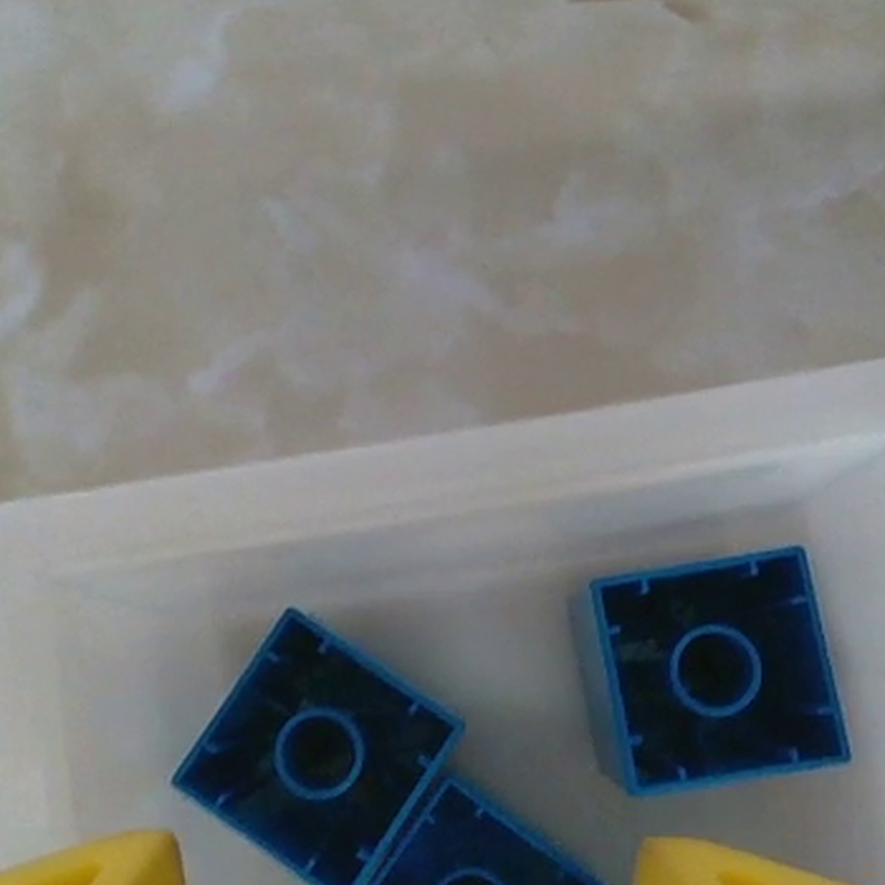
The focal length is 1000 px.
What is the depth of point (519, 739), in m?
0.185
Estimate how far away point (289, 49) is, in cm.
21.4
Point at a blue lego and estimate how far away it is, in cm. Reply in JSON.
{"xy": [319, 754], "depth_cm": 14.9}
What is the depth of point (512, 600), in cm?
18.9
